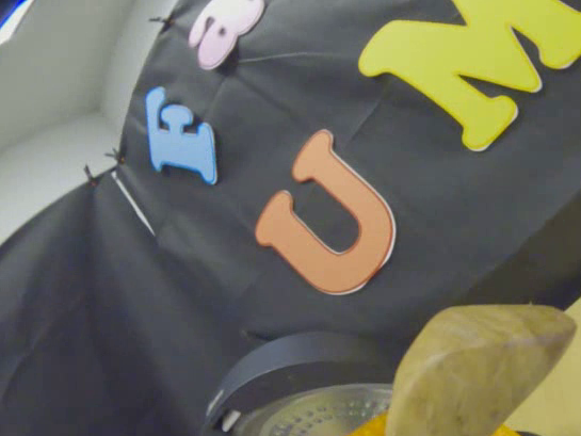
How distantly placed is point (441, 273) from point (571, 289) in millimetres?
271

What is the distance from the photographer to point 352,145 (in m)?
0.68

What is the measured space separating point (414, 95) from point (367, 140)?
13.4 cm

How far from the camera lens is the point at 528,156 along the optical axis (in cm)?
48.8

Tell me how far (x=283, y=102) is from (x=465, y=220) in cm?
48.0

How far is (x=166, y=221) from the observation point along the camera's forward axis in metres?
1.08

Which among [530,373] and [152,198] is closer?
[530,373]

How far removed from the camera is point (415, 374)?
65 millimetres

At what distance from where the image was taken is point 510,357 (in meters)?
0.06

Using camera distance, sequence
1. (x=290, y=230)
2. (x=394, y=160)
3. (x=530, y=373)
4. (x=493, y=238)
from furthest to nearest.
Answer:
(x=290, y=230) → (x=394, y=160) → (x=493, y=238) → (x=530, y=373)

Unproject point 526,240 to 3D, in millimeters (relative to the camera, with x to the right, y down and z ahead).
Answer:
(412, 33, 522)

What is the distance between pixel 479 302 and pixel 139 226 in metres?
1.05

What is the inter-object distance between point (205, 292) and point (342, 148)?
0.62m

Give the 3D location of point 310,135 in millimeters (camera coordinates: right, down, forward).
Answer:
(33, -197, 735)

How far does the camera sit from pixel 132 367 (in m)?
0.88

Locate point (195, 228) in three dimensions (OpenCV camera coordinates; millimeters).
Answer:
(-283, 24, 1013)

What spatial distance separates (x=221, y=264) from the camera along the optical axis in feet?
3.18

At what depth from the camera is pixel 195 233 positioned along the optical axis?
1015 mm

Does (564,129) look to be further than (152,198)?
No

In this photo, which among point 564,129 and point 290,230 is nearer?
point 564,129

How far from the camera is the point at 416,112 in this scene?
1.926 ft

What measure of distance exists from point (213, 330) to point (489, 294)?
76.5 centimetres

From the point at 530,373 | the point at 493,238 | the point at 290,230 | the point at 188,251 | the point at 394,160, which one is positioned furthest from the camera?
the point at 188,251
